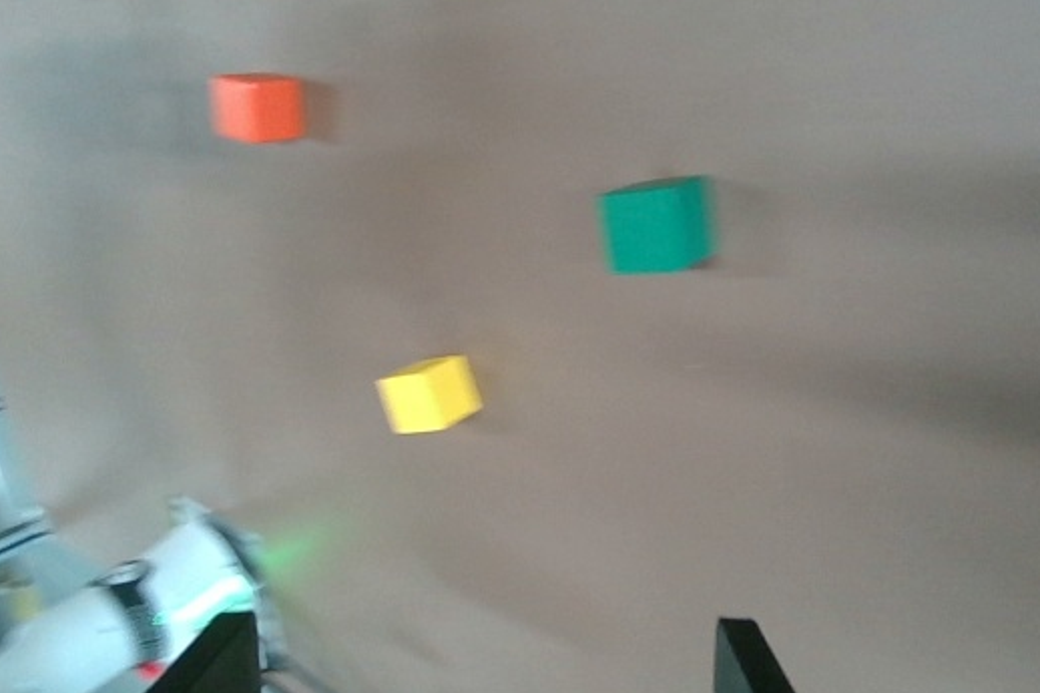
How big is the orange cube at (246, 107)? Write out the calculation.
Physical size ≈ 7.5 cm
Edges: (213, 107), (302, 107)
Size in pixels = 302 - 213 = 89 px
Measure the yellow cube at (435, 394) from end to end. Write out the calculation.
Physical size ≈ 7.5 cm
Edges: (387, 410), (472, 382)
Size in pixels = sqrt((472 - 387)^2 + (410 - 382)^2) = 89 px
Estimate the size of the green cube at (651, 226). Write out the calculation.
Physical size ≈ 6.7 cm
Edges: (603, 231), (711, 220)
Size in pixels = sqrt((711 - 603)^2 + (231 - 220)^2) = 109 px
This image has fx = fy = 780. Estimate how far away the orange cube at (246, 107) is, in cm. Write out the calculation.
Depth = focal length * physical size / size in pixels = 780 * 7.5 / 89 = 65.7 cm
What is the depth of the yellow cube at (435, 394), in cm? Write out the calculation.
Depth = focal length * physical size / size in pixels = 780 * 7.5 / 89 = 65.7 cm
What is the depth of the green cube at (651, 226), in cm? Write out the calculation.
Depth = focal length * physical size / size in pixels = 780 * 6.7 / 109 = 47.9 cm
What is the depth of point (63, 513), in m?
1.402
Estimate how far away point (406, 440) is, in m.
0.732
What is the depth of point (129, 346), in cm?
102.0
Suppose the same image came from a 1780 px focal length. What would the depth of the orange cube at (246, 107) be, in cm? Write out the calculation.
Depth = focal length * physical size / size in pixels = 1780 * 7.5 / 89 = 150.0 cm
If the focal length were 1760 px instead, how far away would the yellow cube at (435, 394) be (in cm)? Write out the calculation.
Depth = focal length * physical size / size in pixels = 1760 * 7.5 / 89 = 148.3 cm
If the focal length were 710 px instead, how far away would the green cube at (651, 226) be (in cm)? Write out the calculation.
Depth = focal length * physical size / size in pixels = 710 * 6.7 / 109 = 43.6 cm
